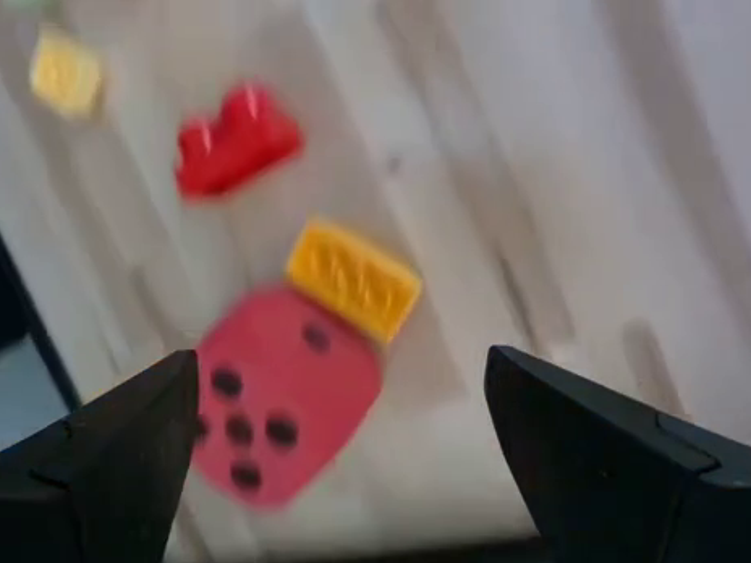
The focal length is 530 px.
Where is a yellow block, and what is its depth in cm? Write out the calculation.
Position in the image: (343, 272)
Opposite edges: (297, 243), (409, 314)
Size in the image = sqrt((409 - 297)^2 + (314 - 243)^2) = 133 px
Real size: about 6.5 cm
Distance from the camera = focal length * real size / size in the image = 530 * 6.5 / 133 = 25.9 cm
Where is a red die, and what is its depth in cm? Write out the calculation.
Position in the image: (290, 372)
Opposite edges: (214, 483), (327, 313)
Size in the image = sqrt((327 - 214)^2 + (483 - 313)^2) = 204 px
Real size: about 9.6 cm
Distance from the camera = focal length * real size / size in the image = 530 * 9.6 / 204 = 24.9 cm
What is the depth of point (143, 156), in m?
0.317
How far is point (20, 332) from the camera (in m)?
0.402
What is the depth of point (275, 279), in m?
0.301
